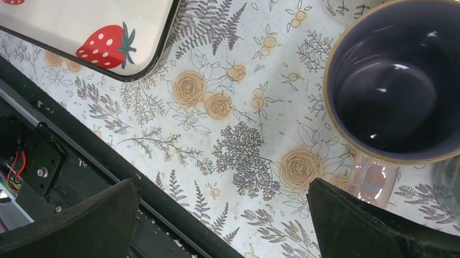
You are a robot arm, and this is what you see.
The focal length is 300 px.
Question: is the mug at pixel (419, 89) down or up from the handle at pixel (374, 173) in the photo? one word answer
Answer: up

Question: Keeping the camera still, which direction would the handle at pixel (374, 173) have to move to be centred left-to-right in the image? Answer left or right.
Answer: left

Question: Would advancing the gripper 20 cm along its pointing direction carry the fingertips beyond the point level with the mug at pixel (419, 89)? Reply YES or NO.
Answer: YES

